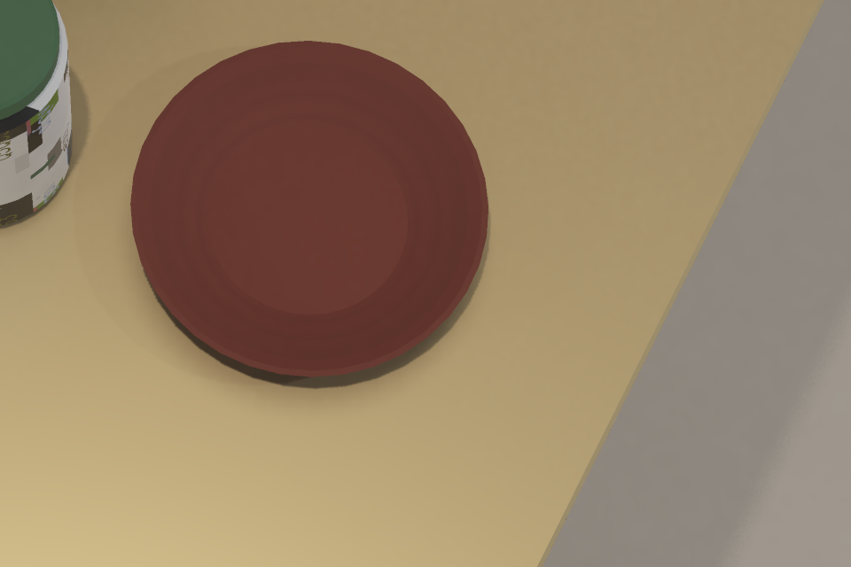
What depth does the camera see the plate near (309,208) at? (in feet) Answer in a sentence.
=> The plate near (309,208) sits about 5.1 feet away.
What is the depth value of pixel (433,299)? (in feet) Tell me briefly.
=> Roughly 5.0 feet.
Tell me how far into the scene pixel (317,493) sits, measured from the camera. (in feet) Answer in a sentence.
=> It's about 5.0 feet away.
How far does the camera sit from pixel (377,187)? (in feet) Tell me briefly.
=> Roughly 5.1 feet.
Judging from the image, how far is pixel (377,187) from the plate near (309,208)? (in feet) Tell me briefly.
=> Close to 0.1 feet.
